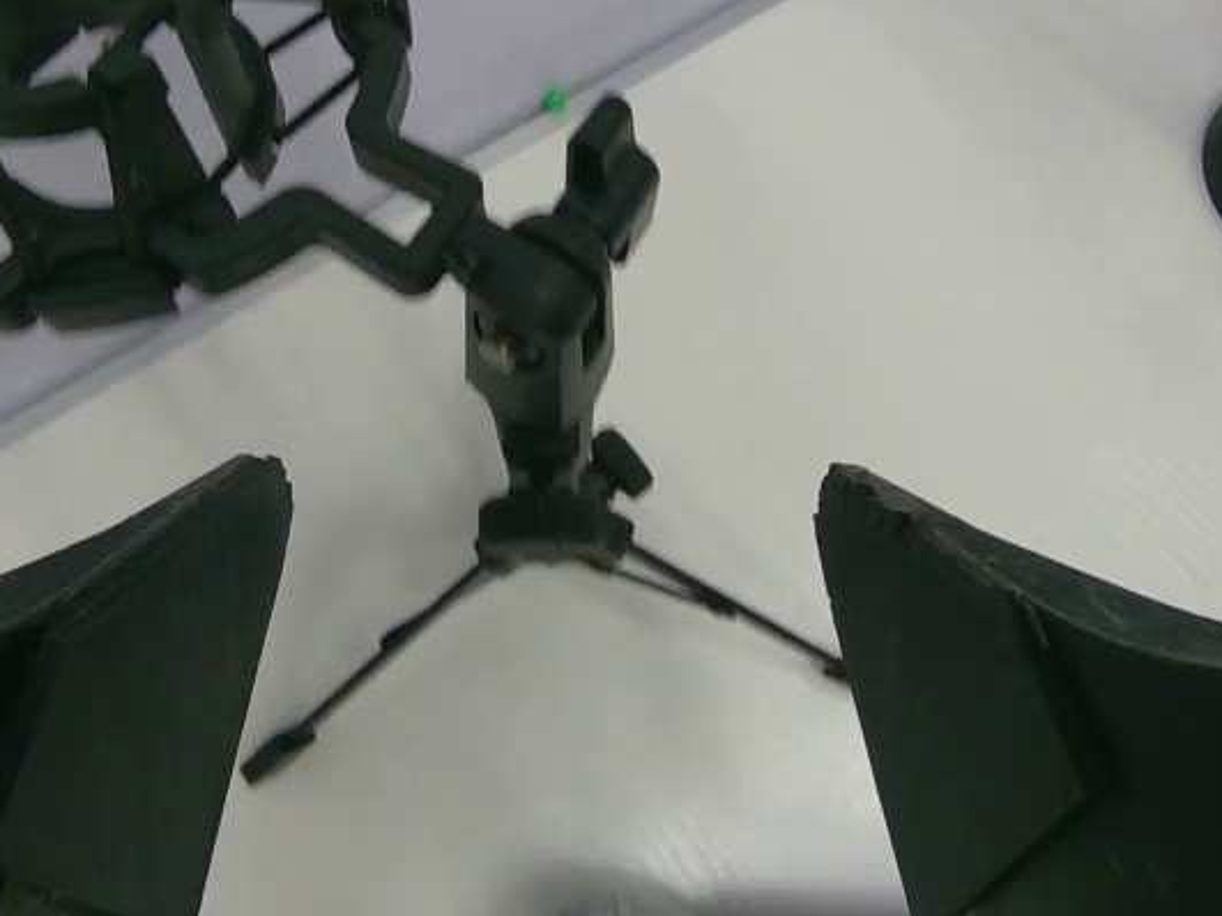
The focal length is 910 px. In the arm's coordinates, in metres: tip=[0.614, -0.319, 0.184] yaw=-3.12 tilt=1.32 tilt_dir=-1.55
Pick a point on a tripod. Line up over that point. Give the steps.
Tripod: pixel (537, 275)
Spot straight below the gripper: (552, 481)
Offset right in the picture ≈ -0.001 m
Offset up in the picture ≈ 0.013 m
Picture right, in the arm's axes = (cos(yaw), sin(yaw)) = (cos(-3.12), sin(-3.12)) = (-1.000, -0.022)
Picture up, in the arm's axes = (-sin(yaw), cos(yaw)) = (0.022, -1.000)
Move = offset right × picture right + offset up × picture up = -0.001 × (-1.000, -0.022) + 0.013 × (0.022, -1.000) = (0.001, -0.013) m
New position = tip + move = (0.614, -0.319) + (0.001, -0.013) = (0.615, -0.332) m
Length of the move = √(0.001² + (-0.013)²) = 0.013 m
Already lined up (within 0.02 m)? 0.013 < 0.02, so yes
